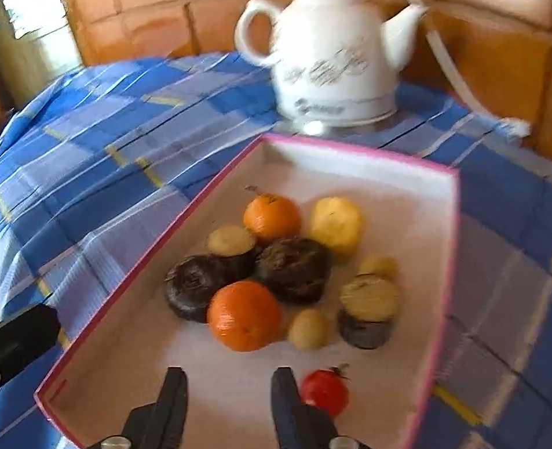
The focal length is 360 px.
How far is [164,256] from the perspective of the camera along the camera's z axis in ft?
0.809

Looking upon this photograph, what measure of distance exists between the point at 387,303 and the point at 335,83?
26.1 cm

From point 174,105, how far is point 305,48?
27.7 cm

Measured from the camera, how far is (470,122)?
16.63 inches

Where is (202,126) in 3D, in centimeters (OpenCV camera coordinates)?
(-9.1, -12.9, 44.3)

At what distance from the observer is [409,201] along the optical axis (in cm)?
29.3

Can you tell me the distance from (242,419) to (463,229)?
8.94 inches

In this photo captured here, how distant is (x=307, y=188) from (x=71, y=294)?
21.8 centimetres

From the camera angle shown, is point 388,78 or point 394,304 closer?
point 394,304

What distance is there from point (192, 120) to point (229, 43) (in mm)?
396

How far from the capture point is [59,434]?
0.565 ft

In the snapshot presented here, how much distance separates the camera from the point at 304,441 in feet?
0.242

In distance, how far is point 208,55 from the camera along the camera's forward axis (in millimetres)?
766

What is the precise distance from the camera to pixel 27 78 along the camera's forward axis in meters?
3.151

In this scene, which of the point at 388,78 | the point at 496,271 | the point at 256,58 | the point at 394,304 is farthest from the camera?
the point at 256,58

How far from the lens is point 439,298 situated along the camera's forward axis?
18.9 centimetres

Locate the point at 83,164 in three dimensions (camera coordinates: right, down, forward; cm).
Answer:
(-23.9, -8.4, 40.0)

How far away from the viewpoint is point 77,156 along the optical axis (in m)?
0.465

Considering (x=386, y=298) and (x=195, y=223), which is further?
(x=195, y=223)

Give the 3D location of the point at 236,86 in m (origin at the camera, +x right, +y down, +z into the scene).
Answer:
(-0.055, -0.217, 0.525)

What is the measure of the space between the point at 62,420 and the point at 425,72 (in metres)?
0.583

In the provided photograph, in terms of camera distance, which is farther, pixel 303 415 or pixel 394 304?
pixel 394 304

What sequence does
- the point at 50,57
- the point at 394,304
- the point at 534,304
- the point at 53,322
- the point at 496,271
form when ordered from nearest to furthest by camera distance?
the point at 53,322 < the point at 394,304 < the point at 534,304 < the point at 496,271 < the point at 50,57
